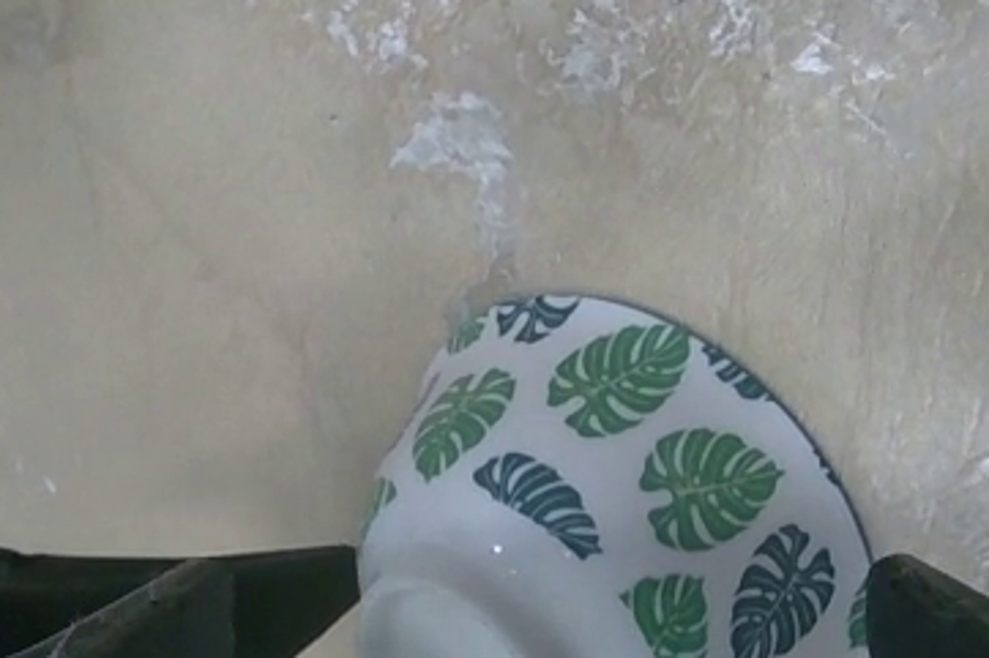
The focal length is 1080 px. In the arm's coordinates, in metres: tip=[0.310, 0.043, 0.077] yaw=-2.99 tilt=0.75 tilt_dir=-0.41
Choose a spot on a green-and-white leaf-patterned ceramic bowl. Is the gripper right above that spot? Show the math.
Green-and-white leaf-patterned ceramic bowl: pixel (618, 555)
Spot straight below the gripper: (767, 408)
Gap right in the picture ≈ -0.008 m
Gap up in the picture ≈ -0.017 m
Picture right, in the arm's axes = (cos(yaw), sin(yaw)) = (cos(-2.99), sin(-2.99)) = (-0.989, -0.151)
Picture up, in the arm's axes = (-sin(yaw), cos(yaw)) = (0.151, -0.989)
Move = gap right × picture right + gap up × picture up = -0.008 × (-0.989, -0.151) + (-0.017) × (0.151, -0.989) = (0.005, 0.018) m
New position = tip + move = (0.310, 0.043) + (0.005, 0.018) = (0.315, 0.061) m
Distance to move = √(0.005² + 0.018²) = 0.019 m
Lined up (within 0.02 m)? 0.019 < 0.02, so yes
